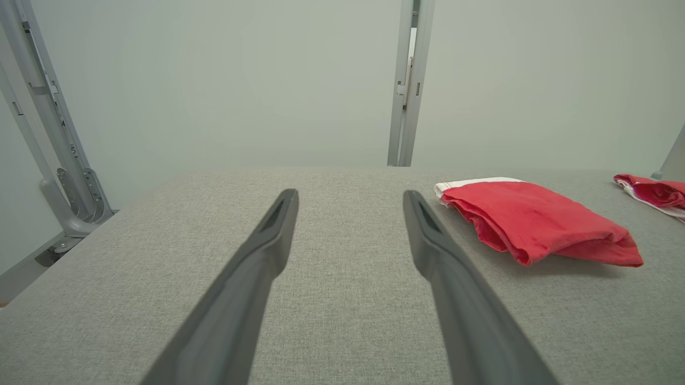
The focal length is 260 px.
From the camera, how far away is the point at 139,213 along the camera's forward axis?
387 mm

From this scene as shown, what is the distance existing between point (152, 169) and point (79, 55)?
370 millimetres

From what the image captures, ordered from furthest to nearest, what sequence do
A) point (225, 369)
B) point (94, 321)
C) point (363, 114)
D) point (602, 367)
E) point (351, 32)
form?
point (363, 114) > point (351, 32) > point (94, 321) > point (602, 367) > point (225, 369)

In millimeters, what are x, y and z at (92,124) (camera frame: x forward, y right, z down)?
(782, -781, -183)

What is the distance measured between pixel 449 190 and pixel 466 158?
572 mm

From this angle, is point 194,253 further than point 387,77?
No

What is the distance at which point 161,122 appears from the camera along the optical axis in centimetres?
78.8

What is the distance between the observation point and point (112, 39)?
0.68 meters

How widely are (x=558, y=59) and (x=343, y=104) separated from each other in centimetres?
62.1

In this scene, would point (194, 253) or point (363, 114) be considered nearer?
point (194, 253)

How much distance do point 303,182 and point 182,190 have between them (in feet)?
0.68

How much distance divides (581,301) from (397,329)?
18.7 centimetres

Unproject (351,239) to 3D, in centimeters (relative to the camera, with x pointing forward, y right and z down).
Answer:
(31.6, 1.1, 6.8)

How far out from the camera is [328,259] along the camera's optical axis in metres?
0.29

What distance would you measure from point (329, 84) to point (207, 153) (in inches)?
17.70

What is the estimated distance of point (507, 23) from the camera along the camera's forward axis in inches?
26.45

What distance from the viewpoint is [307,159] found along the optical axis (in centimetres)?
84.9

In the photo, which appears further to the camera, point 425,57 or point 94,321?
point 425,57

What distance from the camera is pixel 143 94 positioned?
29.42 inches

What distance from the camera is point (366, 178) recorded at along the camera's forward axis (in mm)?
469

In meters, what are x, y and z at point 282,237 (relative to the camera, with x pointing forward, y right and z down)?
(0.082, -0.019, 0.017)

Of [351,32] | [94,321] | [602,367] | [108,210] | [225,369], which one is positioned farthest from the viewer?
[108,210]

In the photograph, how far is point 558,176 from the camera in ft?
1.64
